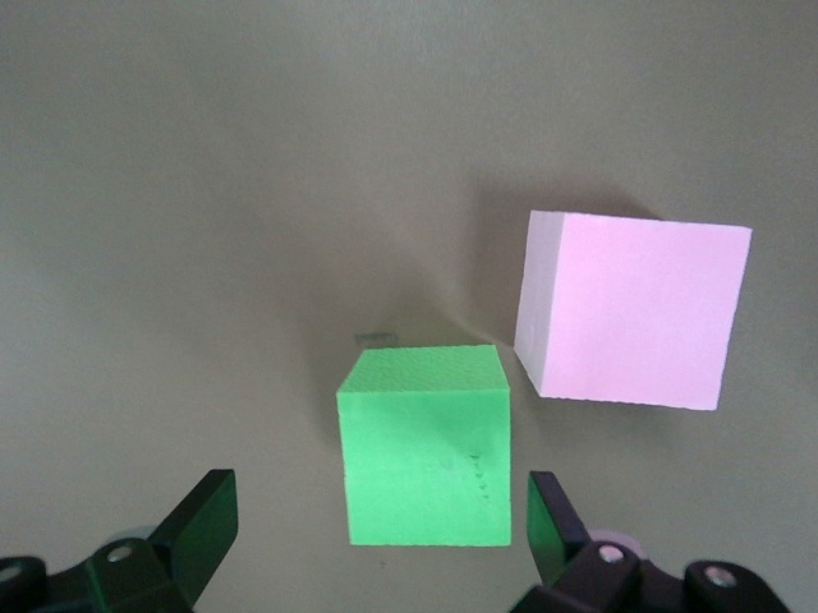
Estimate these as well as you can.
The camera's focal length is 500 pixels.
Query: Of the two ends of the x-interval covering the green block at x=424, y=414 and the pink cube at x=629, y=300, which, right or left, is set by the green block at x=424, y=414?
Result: left
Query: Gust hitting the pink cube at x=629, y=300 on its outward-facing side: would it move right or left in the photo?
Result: left
